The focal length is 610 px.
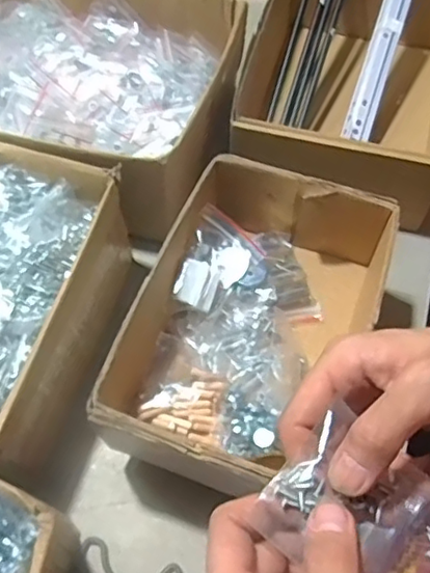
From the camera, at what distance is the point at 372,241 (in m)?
0.548

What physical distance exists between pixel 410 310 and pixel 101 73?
399 millimetres

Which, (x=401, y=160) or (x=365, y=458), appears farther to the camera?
(x=401, y=160)

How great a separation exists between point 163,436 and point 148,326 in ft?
0.332

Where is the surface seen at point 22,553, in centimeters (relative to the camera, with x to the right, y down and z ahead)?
(-12.5, 17.3, 39.0)

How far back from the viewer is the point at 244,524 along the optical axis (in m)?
0.287

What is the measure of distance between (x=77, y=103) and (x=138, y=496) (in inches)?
14.88

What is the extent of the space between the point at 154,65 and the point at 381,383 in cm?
48.0

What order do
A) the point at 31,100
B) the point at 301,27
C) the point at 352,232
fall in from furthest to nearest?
the point at 301,27, the point at 31,100, the point at 352,232

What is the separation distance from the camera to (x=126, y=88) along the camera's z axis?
0.637 m

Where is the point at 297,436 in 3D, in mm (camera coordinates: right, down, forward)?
(41, 75, 304)

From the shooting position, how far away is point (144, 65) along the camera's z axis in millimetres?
658

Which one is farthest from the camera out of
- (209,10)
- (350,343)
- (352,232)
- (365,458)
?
(209,10)

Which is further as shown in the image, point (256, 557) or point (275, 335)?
point (275, 335)

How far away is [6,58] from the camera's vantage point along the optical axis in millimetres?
641

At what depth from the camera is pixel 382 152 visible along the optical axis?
0.566 m

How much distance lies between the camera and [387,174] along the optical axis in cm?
58.2

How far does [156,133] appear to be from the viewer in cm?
60.7

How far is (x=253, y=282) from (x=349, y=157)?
0.497ft

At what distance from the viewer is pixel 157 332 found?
19.34 inches

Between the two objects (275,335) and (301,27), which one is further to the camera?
(301,27)

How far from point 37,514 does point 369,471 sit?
0.734 feet

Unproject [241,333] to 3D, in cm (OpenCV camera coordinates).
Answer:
(2.2, 4.0, 52.1)
